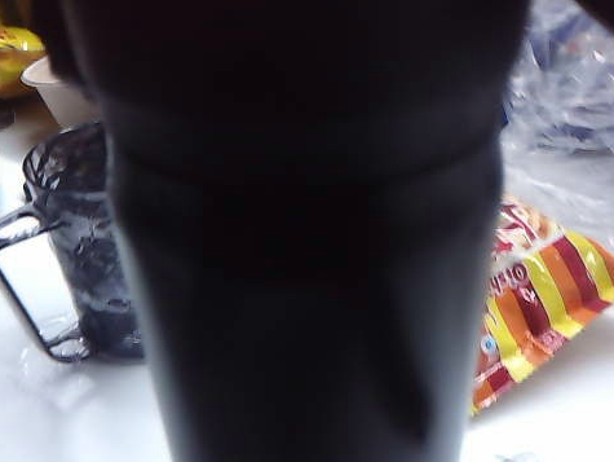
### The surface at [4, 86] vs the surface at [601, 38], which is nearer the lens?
The surface at [601, 38].

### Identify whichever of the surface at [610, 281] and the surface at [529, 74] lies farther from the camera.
The surface at [529, 74].

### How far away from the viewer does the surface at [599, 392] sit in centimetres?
Approx. 26.1cm.

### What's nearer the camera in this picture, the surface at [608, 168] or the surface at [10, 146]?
The surface at [608, 168].

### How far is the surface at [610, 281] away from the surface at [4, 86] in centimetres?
Approx. 48.6cm.

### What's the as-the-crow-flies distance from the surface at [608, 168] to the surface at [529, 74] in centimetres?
Approx. 7.3cm.

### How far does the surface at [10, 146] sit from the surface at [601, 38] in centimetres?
Approx. 44.7cm.

